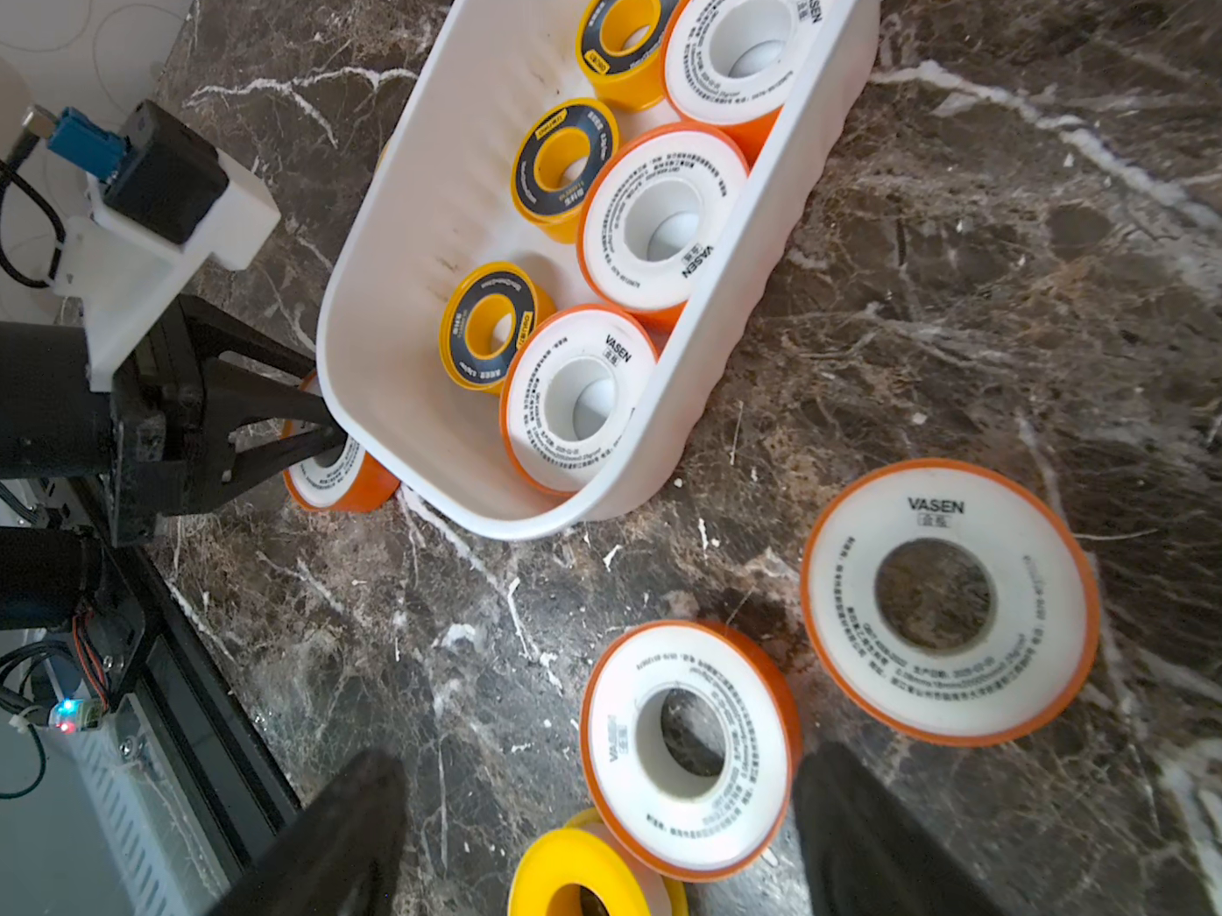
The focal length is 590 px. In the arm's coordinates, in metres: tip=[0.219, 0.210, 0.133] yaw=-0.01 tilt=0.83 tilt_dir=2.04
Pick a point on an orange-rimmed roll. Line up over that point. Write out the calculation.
Orange-rimmed roll: pixel (698, 825)
Going straight down, the gripper lands at: (750, 693)
Error right in the image ≈ -0.019 m
Error up in the image ≈ -0.037 m
Image right, in the arm's axes = (cos(yaw), sin(yaw)) = (cos(-0.01), sin(-0.01)) = (1.000, -0.010)
Image up, in the arm's axes = (-sin(yaw), cos(yaw)) = (0.010, 1.000)
Move = error right * image right + error up * image up = -0.019 * (1.000, -0.010) + (-0.037) * (0.010, 1.000) = (-0.019, -0.037) m
Goal = tip + move = (0.219, 0.210) + (-0.019, -0.037) = (0.200, 0.173) m
Distance to move = sqrt((-0.019)^2 + (-0.037)^2) = 0.042 m
Lined up already (within 0.02 m)? 0.042 >= 0.02, so no
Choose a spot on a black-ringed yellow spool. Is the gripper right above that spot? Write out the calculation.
Black-ringed yellow spool: pixel (569, 146)
Going straight down, the gripper lands at: (750, 693)
Error right in the image ≈ -0.068 m
Error up in the image ≈ 0.210 m
Image right, in the arm's axes = (cos(yaw), sin(yaw)) = (cos(-0.01), sin(-0.01)) = (1.000, -0.010)
Image up, in the arm's axes = (-sin(yaw), cos(yaw)) = (0.010, 1.000)
Move = error right * image right + error up * image up = -0.068 * (1.000, -0.010) + 0.210 * (0.010, 1.000) = (-0.066, 0.211) m
Goal = tip + move = (0.219, 0.210) + (-0.066, 0.211) = (0.153, 0.421) m
Distance to move = sqrt((-0.066)^2 + 0.211^2) = 0.221 m
Lined up (within 0.02 m)? 0.221 >= 0.02, so no
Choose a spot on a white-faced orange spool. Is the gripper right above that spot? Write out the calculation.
White-faced orange spool: pixel (342, 482)
Going straight down, the gripper lands at: (750, 693)
Error right in the image ≈ -0.197 m
Error up in the image ≈ 0.078 m
Image right, in the arm's axes = (cos(yaw), sin(yaw)) = (cos(-0.01), sin(-0.01)) = (1.000, -0.010)
Image up, in the arm's axes = (-sin(yaw), cos(yaw)) = (0.010, 1.000)
Move = error right * image right + error up * image up = -0.197 * (1.000, -0.010) + 0.078 * (0.010, 1.000) = (-0.196, 0.080) m
Goal = tip + move = (0.219, 0.210) + (-0.196, 0.080) = (0.023, 0.290) m
Distance to move = sqrt((-0.196)^2 + 0.080^2) = 0.212 m
Lined up (within 0.02 m)? 0.212 >= 0.02, so no
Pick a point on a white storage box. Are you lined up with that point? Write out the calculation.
White storage box: pixel (441, 222)
Going straight down, the gripper lands at: (750, 693)
Error right in the image ≈ -0.128 m
Error up in the image ≈ 0.184 m
Image right, in the arm's axes = (cos(yaw), sin(yaw)) = (cos(-0.01), sin(-0.01)) = (1.000, -0.010)
Image up, in the arm's axes = (-sin(yaw), cos(yaw)) = (0.010, 1.000)
Move = error right * image right + error up * image up = -0.128 * (1.000, -0.010) + 0.184 * (0.010, 1.000) = (-0.126, 0.185) m
Goal = tip + move = (0.219, 0.210) + (-0.126, 0.185) = (0.093, 0.395) m
Distance to move = sqrt((-0.126)^2 + 0.185^2) = 0.224 m
Lined up (within 0.02 m)? 0.224 >= 0.02, so no
